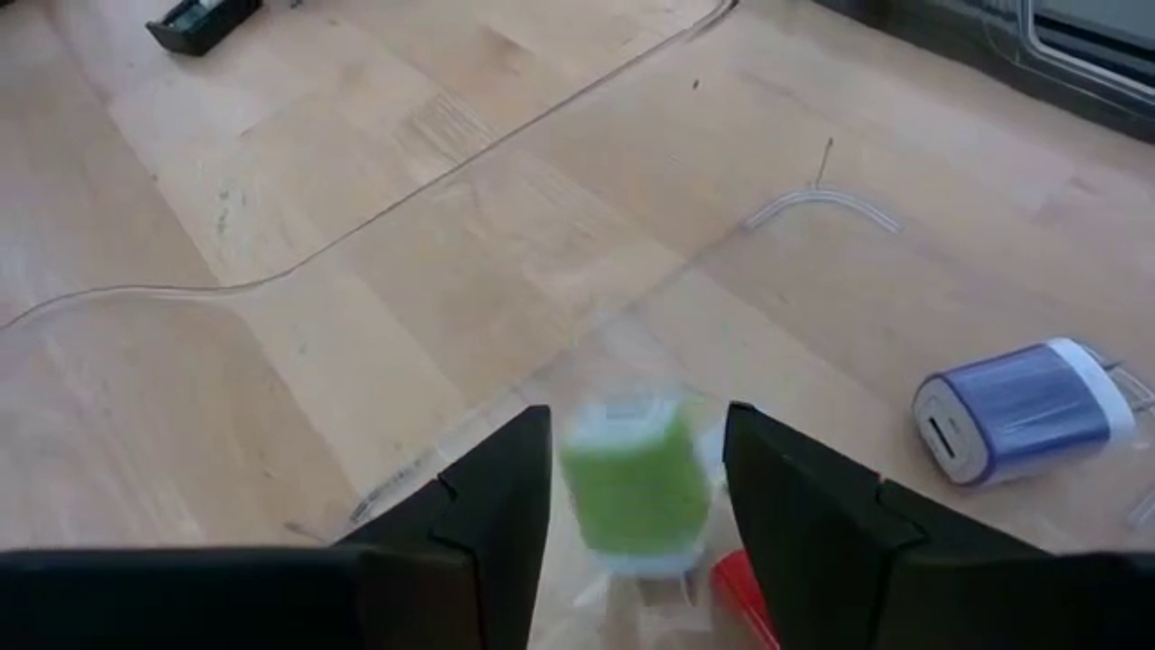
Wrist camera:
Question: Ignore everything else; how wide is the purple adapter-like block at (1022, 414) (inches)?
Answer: About 1.2 in

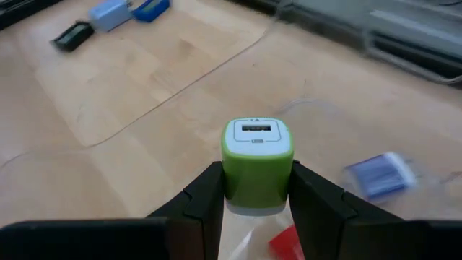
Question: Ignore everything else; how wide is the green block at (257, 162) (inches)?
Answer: About 1.0 in

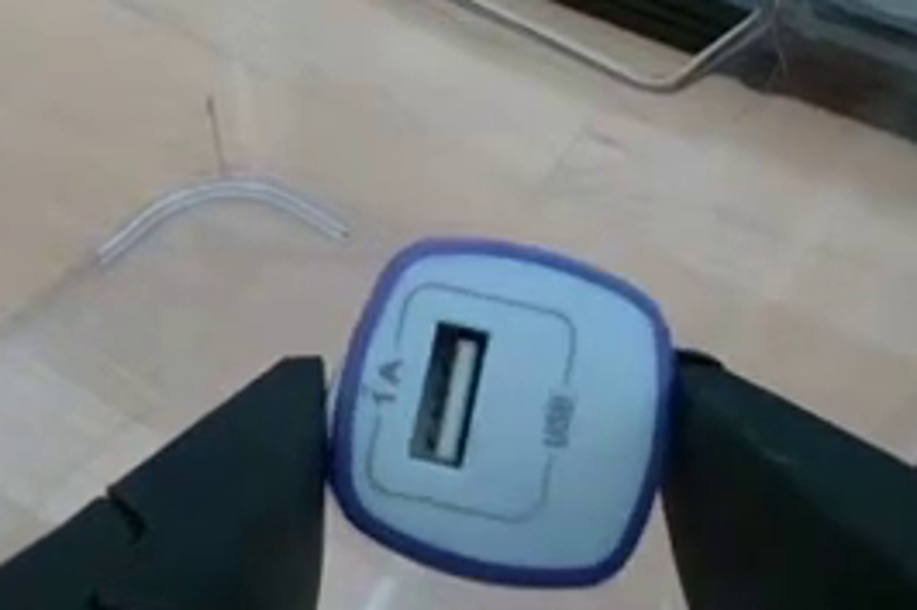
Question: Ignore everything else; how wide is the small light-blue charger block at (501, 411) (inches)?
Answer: About 1.1 in

